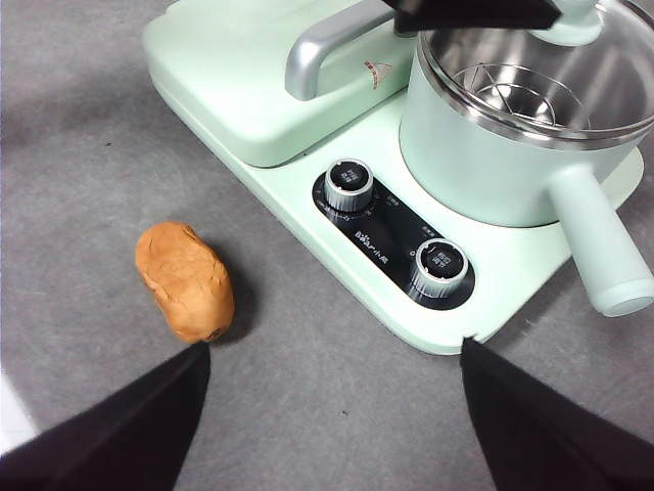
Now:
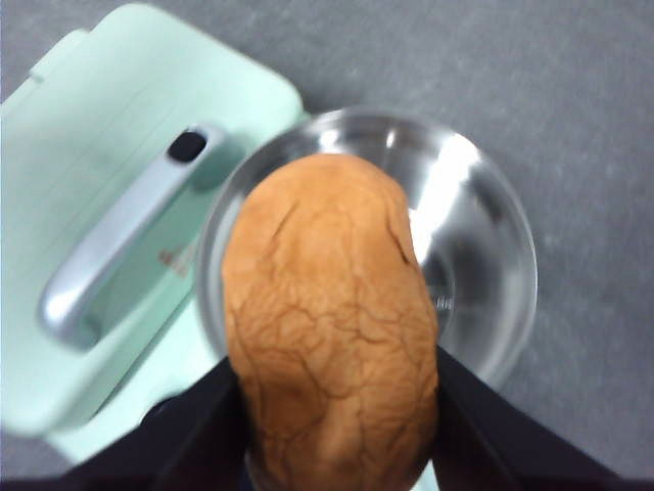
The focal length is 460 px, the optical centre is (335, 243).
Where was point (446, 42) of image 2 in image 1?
hidden
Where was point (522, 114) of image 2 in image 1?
hidden
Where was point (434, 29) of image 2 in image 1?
hidden
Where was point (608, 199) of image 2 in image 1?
out of view
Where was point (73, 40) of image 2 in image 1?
out of view
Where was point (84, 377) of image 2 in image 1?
[296, 119]
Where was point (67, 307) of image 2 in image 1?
[316, 47]
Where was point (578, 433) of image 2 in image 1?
out of view
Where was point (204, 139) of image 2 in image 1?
out of view
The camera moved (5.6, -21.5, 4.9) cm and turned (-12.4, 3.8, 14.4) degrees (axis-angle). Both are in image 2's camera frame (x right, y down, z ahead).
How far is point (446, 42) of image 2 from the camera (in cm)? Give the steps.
Match in image 1: hidden, so can't triangulate
Estimated depth ≈ 42.8 cm
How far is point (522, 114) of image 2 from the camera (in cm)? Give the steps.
Match in image 1: hidden, so can't triangulate
Estimated depth ≈ 40.2 cm
